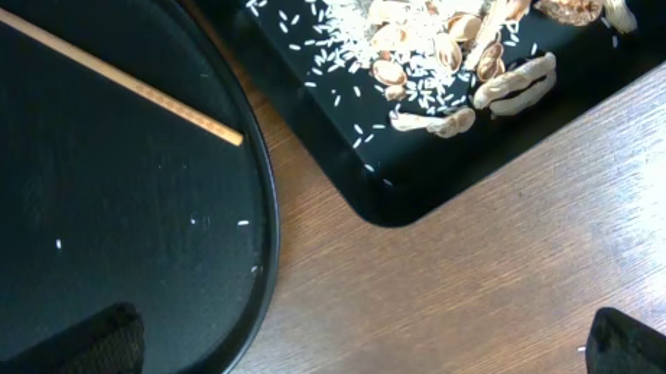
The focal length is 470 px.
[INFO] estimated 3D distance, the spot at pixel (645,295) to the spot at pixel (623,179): 3 inches
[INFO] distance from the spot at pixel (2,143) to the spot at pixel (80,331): 12 inches
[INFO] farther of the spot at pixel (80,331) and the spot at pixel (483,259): The spot at pixel (483,259)
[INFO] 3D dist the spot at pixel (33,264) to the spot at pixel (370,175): 10 inches
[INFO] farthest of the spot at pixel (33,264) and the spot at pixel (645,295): The spot at pixel (33,264)
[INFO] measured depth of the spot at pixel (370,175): 11 inches
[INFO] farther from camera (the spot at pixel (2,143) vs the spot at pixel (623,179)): The spot at pixel (2,143)
